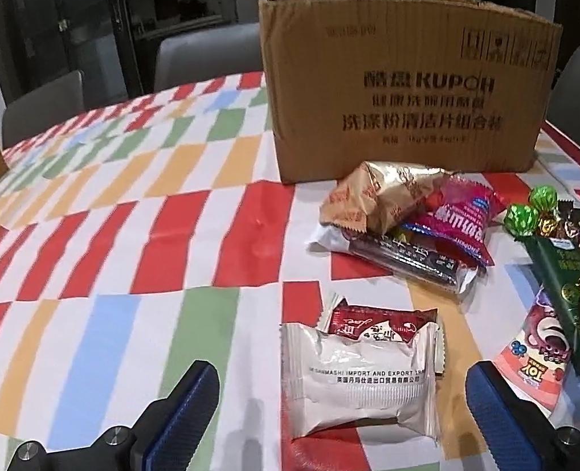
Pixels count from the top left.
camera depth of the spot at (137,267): 236 mm
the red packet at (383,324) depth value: 151 mm
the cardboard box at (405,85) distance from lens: 227 mm
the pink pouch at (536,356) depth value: 128 mm
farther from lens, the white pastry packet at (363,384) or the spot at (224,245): The spot at (224,245)
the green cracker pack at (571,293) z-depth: 139 mm
